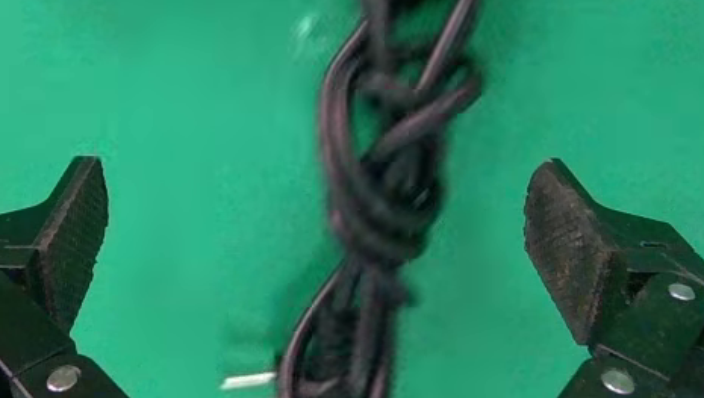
Q1. Please tell me the depth of the spot at pixel 238,247 as seen from the camera. Tell me briefly.
A1. That's 9.0 inches.

Q2. Please tell me the depth of the spot at pixel 302,120 as seen from the camera. Tell me briefly.
A2. That's 8.4 inches.

Q3. Please tell me the depth of the spot at pixel 199,200 as seen from the camera. Tell me briefly.
A3. That's 8.8 inches.

